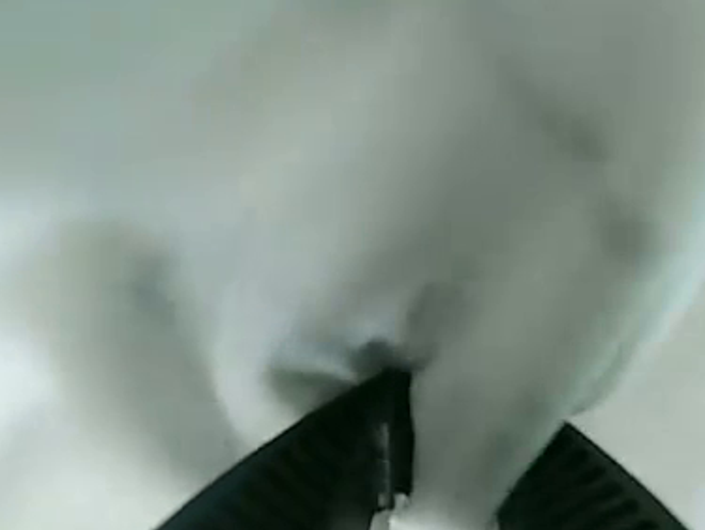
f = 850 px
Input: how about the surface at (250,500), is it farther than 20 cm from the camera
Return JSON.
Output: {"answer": false}
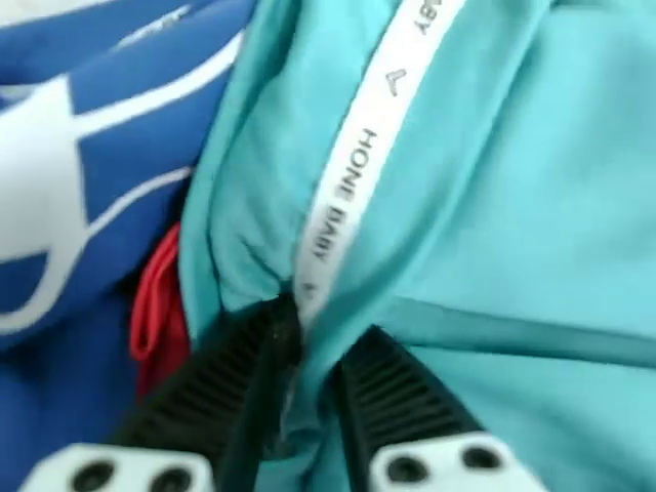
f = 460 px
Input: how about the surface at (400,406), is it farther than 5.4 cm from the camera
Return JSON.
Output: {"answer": true}
